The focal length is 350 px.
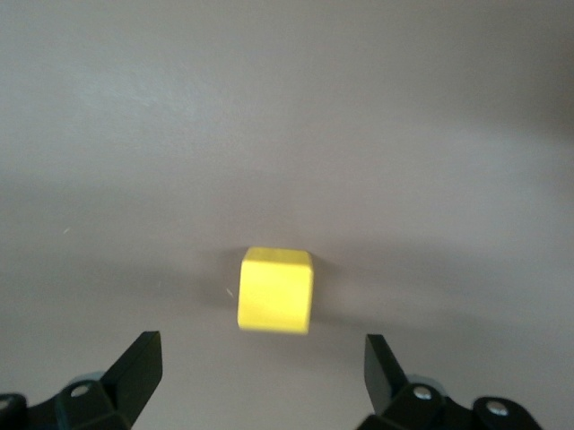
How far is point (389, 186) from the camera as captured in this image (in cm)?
28.2

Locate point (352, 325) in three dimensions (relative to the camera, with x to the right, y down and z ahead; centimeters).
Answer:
(5.4, 9.4, 29.8)

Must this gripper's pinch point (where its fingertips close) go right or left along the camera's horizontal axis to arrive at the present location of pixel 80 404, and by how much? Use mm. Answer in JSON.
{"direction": "left", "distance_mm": 50}

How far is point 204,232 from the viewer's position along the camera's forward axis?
0.293 meters

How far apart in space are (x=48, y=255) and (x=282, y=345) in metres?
0.218

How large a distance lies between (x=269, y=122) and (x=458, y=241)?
0.184 metres

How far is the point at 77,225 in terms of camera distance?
29.6 cm

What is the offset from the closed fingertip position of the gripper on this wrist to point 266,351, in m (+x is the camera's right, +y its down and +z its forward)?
(-0.009, 0.059, 0.140)

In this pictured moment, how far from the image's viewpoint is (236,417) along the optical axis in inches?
12.32

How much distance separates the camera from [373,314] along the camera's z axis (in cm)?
29.6

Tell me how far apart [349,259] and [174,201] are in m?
0.154

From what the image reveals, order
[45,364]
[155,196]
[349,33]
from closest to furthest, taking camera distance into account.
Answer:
[349,33]
[155,196]
[45,364]

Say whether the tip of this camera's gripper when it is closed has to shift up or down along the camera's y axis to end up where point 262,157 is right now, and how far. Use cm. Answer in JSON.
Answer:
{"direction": "up", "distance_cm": 10.8}

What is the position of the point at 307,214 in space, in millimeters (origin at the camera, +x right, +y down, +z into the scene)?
(15, -2, 288)

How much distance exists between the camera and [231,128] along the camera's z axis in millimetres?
281

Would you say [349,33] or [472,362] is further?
[472,362]

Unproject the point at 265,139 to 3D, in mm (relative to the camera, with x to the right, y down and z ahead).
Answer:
(-19, -63, 282)

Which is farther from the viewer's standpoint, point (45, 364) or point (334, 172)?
point (45, 364)

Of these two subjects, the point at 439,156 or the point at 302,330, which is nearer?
the point at 302,330

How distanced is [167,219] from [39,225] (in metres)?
0.113

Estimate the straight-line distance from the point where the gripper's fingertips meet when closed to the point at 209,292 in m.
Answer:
0.148

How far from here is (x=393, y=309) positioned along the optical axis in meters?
0.295

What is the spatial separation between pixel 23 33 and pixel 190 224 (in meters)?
0.203

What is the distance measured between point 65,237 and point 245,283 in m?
0.175

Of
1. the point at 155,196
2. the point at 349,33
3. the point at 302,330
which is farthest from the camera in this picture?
the point at 155,196

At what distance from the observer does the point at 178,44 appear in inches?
10.83

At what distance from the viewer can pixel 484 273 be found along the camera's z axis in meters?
0.288
